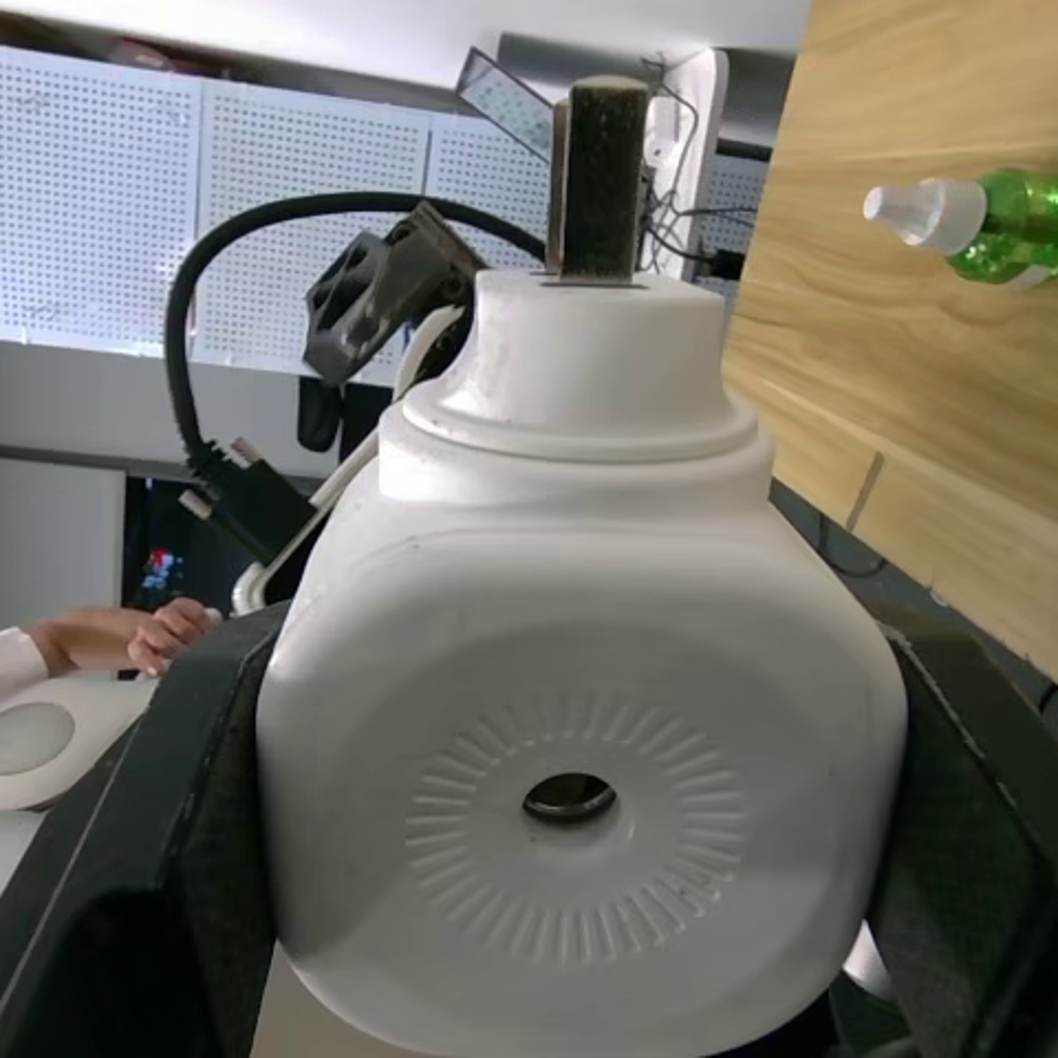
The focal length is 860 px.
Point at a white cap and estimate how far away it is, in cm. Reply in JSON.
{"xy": [940, 214], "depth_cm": 33.7}
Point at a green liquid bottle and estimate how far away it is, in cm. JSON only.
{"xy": [1008, 225], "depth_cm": 33.8}
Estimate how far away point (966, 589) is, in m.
0.387
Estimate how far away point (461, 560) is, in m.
0.066
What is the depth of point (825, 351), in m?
0.535
